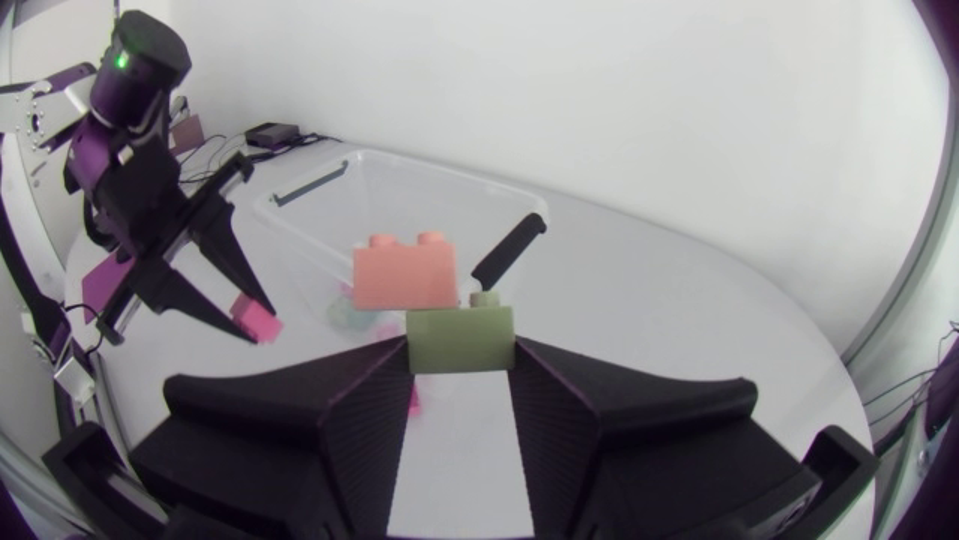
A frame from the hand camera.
width of the orange brick @ x=405, y=273? Answer: The orange brick @ x=405, y=273 is roughly 0.020 m across.
Please tell me how long the orange brick @ x=405, y=273 is. Answer: The span of the orange brick @ x=405, y=273 along its longest direction is 0.032 m.
Please compute the straight-line distance between the green brick @ x=460, y=338 and the container @ x=448, y=171. Answer: In the real scene, the green brick @ x=460, y=338 and the container are separated by 0.309 m, point to point.
